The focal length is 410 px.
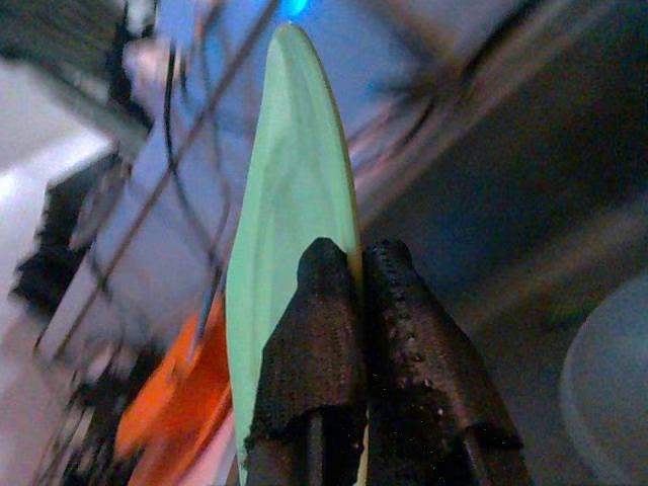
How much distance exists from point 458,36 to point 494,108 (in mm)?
106

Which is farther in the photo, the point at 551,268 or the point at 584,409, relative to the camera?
the point at 551,268

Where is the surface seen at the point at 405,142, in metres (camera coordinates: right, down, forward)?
(0.090, -0.103, 0.439)

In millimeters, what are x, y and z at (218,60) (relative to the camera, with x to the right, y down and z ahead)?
(-112, -189, 433)

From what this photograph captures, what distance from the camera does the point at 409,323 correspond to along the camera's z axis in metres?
0.07

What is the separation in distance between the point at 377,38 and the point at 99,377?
26.64 inches

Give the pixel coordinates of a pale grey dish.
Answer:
[608,375]

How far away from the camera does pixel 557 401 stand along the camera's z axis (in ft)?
1.07

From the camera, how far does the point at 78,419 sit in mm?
687

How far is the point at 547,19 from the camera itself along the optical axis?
33.8 cm

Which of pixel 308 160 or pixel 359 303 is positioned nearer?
pixel 359 303

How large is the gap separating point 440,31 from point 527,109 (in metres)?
0.13

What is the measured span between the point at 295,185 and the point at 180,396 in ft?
0.99

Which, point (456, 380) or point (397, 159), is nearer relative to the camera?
point (456, 380)

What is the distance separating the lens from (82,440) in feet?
2.18

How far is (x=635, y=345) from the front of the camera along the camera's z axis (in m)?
0.27

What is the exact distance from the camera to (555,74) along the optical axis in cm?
31.7

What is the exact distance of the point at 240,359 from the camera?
22.8 centimetres
